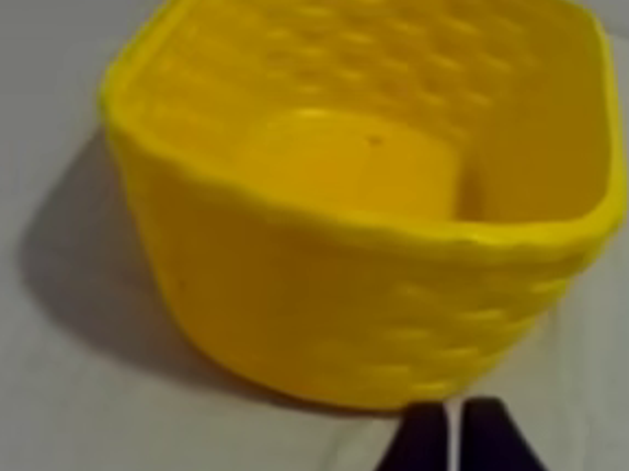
Estimate depth: the point at column 603, row 66. ~35.4 cm
Depth-wise, how much farther is the point at column 410, row 40 than the point at column 500, row 257? ~18.7 cm
How far is the point at column 603, row 66 located from the point at column 272, row 382? ~19.7 cm
Give me the range from the camera to the point at column 272, row 382. ~33.6 cm
Estimate the camera's range to the point at column 281, row 318. ~30.3 cm
What is the depth value of the point at column 134, row 69? ~30.8 cm
